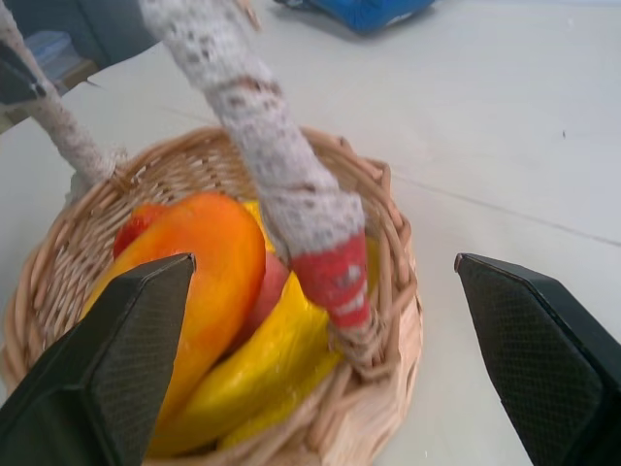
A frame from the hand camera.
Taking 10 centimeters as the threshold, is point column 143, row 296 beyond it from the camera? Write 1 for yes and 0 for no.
0
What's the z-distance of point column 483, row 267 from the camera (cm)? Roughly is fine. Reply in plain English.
The depth of point column 483, row 267 is 9 centimeters.
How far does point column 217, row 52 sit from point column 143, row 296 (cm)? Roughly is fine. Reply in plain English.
The real-world distance between point column 143, row 296 and point column 217, row 52 is approximately 5 centimeters.
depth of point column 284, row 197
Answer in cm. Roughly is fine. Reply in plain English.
The depth of point column 284, row 197 is 9 centimeters.
